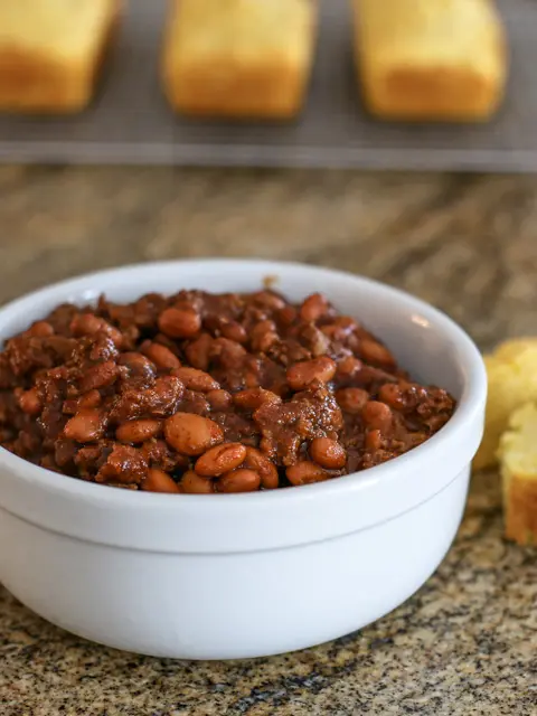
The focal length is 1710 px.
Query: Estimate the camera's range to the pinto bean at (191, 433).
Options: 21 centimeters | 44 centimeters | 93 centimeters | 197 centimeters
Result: 44 centimeters
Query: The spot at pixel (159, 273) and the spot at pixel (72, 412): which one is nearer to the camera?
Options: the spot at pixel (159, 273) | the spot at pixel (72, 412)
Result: the spot at pixel (72, 412)
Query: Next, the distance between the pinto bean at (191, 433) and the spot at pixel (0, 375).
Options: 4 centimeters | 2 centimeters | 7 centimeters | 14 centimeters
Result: 7 centimeters
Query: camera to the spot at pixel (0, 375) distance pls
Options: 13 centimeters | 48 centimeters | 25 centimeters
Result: 48 centimeters
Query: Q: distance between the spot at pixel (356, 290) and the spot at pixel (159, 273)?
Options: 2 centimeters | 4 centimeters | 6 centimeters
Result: 6 centimeters
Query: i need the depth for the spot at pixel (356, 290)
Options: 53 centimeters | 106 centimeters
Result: 53 centimeters
